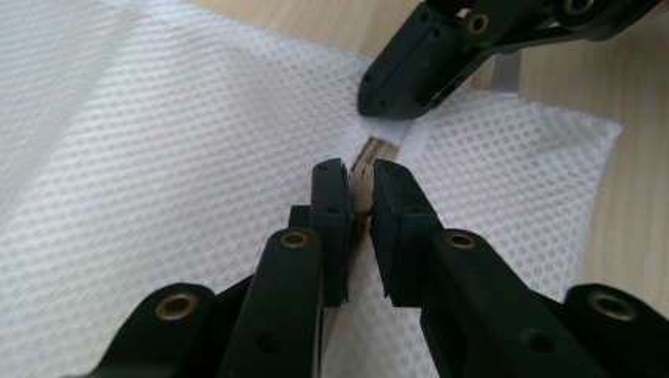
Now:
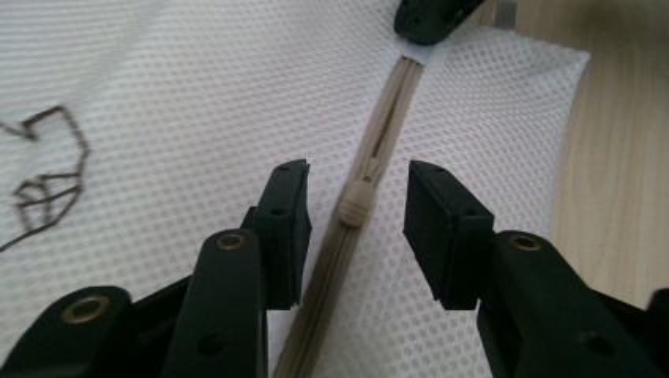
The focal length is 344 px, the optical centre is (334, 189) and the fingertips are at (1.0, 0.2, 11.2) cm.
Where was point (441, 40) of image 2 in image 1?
[420, 115]
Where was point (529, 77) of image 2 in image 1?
[538, 155]
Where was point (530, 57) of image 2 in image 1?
[540, 128]
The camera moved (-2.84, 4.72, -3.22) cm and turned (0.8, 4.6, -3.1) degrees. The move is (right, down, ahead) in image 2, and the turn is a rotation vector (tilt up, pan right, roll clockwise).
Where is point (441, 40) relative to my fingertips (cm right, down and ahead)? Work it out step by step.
In image 1: (420, 115)
Lens distortion: small
With the camera's turn undone = (420, 115) rotated by (-0.8, -4.6, 3.1) degrees = (395, 125)
Parallax in y = 125 - 40 = 85 px
Pixels from centre = 125 - 189 = -64 px
Depth = (focal length * move down - pixels from centre * move ahead) / parallax = (344 * 4.72 - (-64) * (-3.22)) / 85 = (1623.68 - 206.08) / 85 = 1417.6 / 85 = 16.7 cm
Right of the camera = (x - centre x) * depth / focal length = (441 - 334) * 16.7 / 344 = 5.2 cm
Down from the camera = (y - centre y) * depth / focal length = (40 - 189) * 16.7 / 344 = -7.2 cm
From the fingertips = (right, down, depth) - fingertips = (5.2, -7.2, 16.7) - (1.0, 0.2, 11.2) = (4.2, -7.4, 5.5) cm
Is that point where the fingertips would close? no
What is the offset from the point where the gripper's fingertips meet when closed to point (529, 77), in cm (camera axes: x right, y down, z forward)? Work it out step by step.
In image 1: (538, 155)
Lens distortion: small
With the camera's turn undone = (538, 155) rotated by (-0.8, -4.6, 3.1) degrees = (503, 171)
Parallax in y = 171 - 77 = 94 px
Pixels from centre = 171 - 189 = -18 px
Depth = (focal length * move down - pixels from centre * move ahead) / parallax = (344 * 4.72 - (-18) * (-3.22)) / 94 = (1623.68 - 57.96) / 94 = 1565.72 / 94 = 16.7 cm
Right of the camera = (x - centre x) * depth / focal length = (529 - 334) * 16.7 / 344 = 9.5 cm
Down from the camera = (y - centre y) * depth / focal length = (77 - 189) * 16.7 / 344 = -5.4 cm
From the fingertips = (right, down, depth) - fingertips = (9.5, -5.4, 16.7) - (1.0, 0.2, 11.2) = (8.5, -5.6, 5.5) cm
Is that point where the fingertips would close? no
